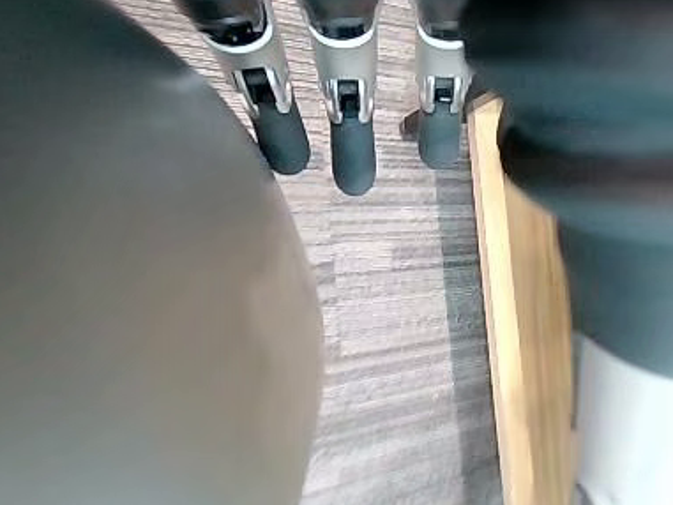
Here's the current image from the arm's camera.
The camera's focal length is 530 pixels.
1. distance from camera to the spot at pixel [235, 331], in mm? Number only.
80
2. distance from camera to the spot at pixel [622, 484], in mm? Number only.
58
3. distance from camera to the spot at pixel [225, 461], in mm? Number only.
72
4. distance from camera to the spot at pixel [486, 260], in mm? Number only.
510
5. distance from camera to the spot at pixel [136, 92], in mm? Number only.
73
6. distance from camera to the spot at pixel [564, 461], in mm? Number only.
490
